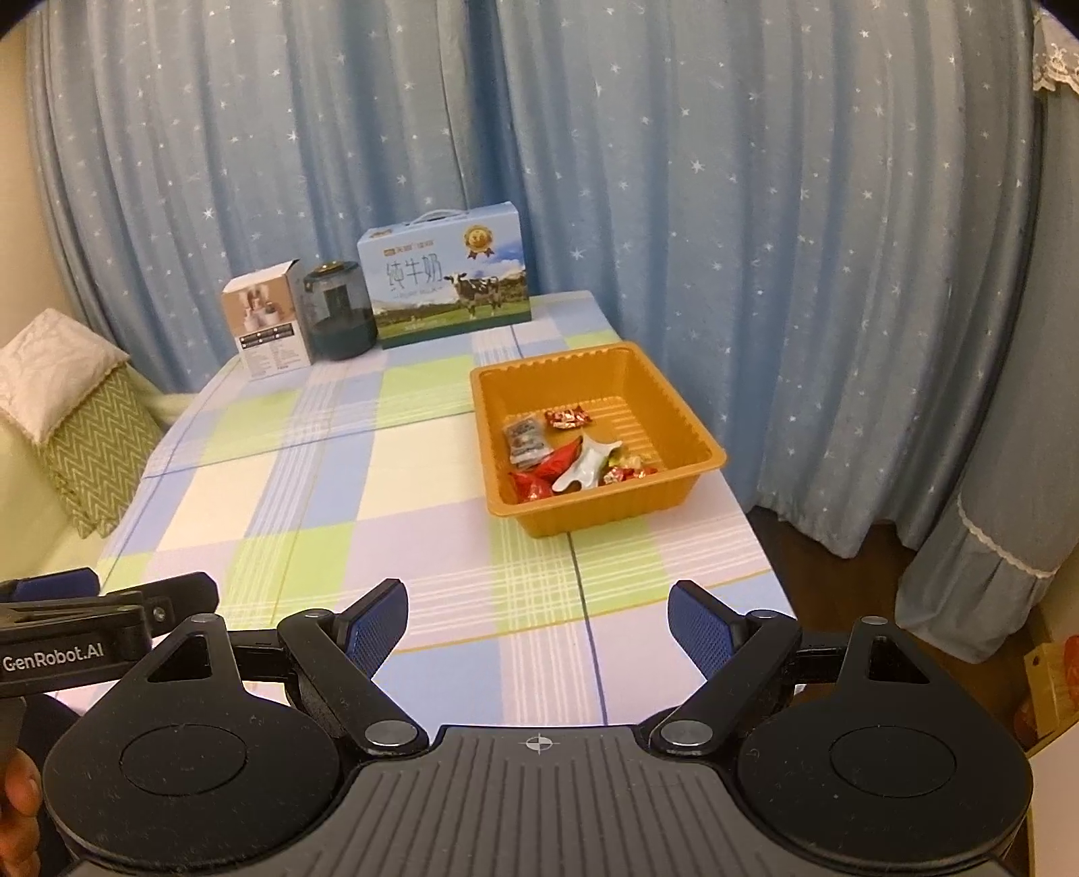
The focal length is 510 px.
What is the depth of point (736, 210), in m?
0.868
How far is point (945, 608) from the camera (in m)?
0.953
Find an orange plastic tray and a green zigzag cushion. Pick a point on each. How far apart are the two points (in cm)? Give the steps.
Orange plastic tray: pixel (631, 403), depth ~ 63.3 cm
Green zigzag cushion: pixel (118, 421), depth ~ 111.7 cm
Offset across the image ~ 135.2 cm
Depth offset = 111.7 - 63.3 = 48.4 cm
Straight-line distance = sqrt(offset across the image**2 + depth offset**2) = sqrt(135.2**2 + 48.4**2) = 143.6 cm
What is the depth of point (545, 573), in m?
0.449
